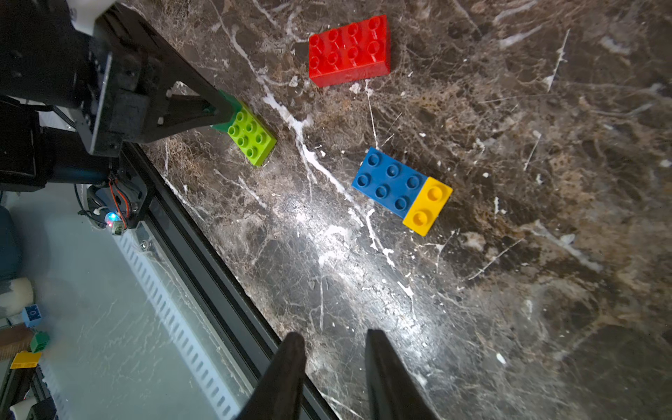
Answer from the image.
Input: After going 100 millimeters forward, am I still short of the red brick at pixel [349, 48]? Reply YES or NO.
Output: YES
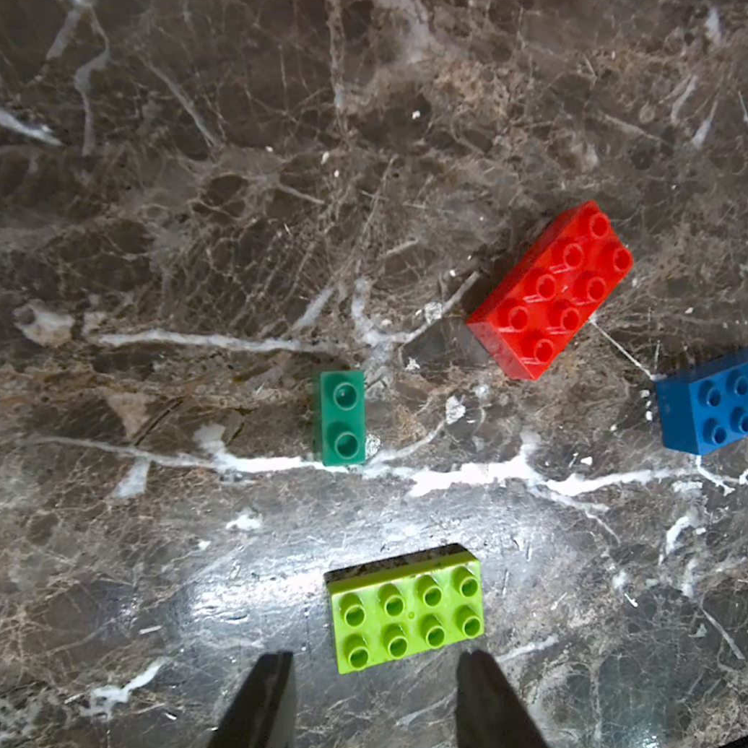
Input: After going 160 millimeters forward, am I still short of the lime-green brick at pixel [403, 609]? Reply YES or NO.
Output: NO
